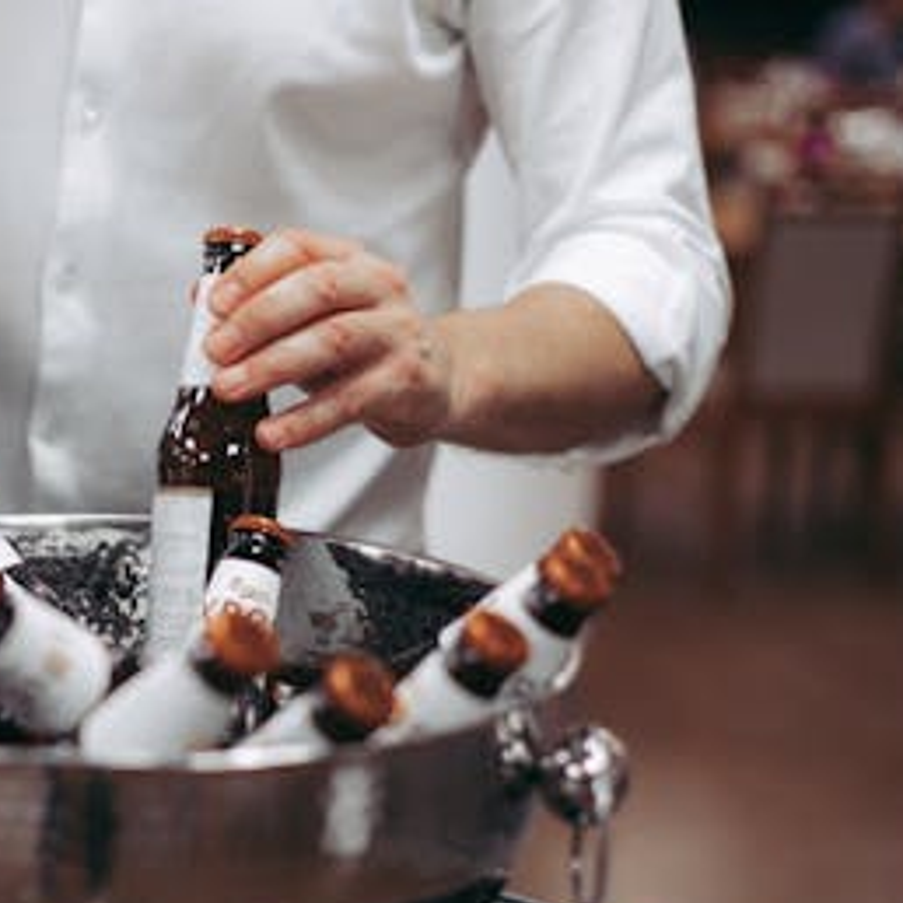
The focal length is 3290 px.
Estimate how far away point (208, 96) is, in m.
2.040
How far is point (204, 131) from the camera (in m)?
2.052
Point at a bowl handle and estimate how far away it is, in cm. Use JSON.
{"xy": [575, 792], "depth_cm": 130.8}
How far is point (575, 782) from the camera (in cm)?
130.8
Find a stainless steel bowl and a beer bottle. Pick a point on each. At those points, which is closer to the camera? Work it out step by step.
Stainless steel bowl: at (127, 852), depth ≈ 122.8 cm
Beer bottle: at (201, 467), depth ≈ 181.6 cm
Depths: 122.8 < 181.6
Closer: stainless steel bowl
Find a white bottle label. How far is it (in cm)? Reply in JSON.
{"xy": [176, 565], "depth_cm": 153.4}
